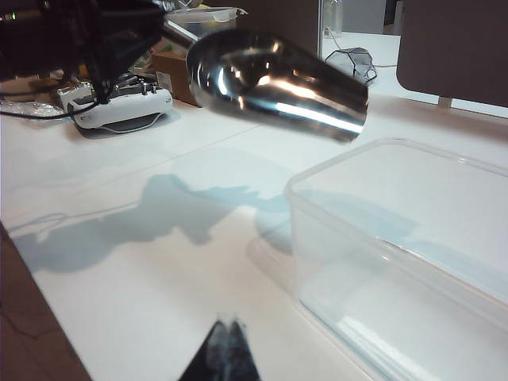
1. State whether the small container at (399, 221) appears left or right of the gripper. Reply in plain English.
The small container at (399, 221) is positioned to the gripper's right.
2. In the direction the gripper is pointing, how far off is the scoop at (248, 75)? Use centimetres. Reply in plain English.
The remaining forward travel before the fingers are even with the scoop at (248, 75) is 21.0 cm.
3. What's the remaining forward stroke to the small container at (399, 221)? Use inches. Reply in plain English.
The approach-axis offset between the TCP and the small container at (399, 221) is 8.9 in.
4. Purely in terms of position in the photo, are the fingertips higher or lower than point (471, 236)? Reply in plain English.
The fingertips are lower in the photo.
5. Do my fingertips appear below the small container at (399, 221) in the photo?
Yes.
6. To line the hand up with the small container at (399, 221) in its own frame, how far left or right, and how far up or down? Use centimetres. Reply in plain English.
To center the small container at (399, 221) on the tool axis, the gripper moves 14.2 cm to the right and 13.0 cm down.
